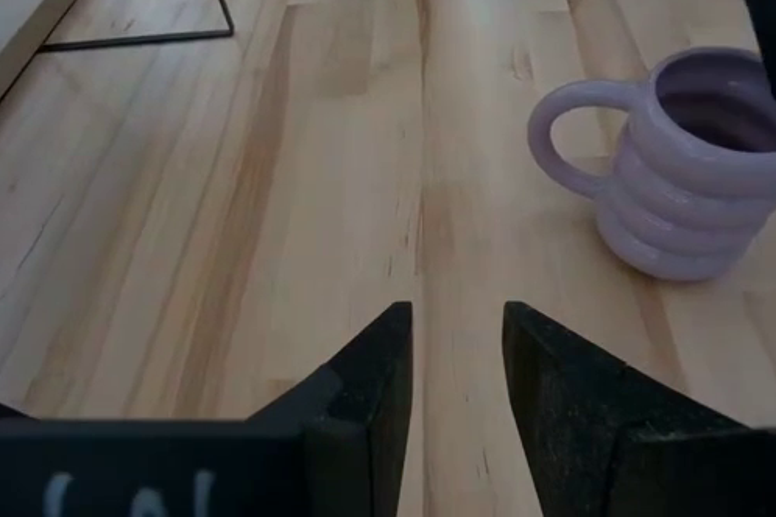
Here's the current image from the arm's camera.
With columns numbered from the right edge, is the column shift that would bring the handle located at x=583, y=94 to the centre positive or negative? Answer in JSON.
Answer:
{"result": "positive"}
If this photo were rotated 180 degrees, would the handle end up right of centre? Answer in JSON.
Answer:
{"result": "no"}
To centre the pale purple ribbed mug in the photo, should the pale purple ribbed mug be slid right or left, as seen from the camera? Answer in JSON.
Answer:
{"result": "left"}
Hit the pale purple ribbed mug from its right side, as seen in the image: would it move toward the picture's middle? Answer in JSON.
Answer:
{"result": "yes"}
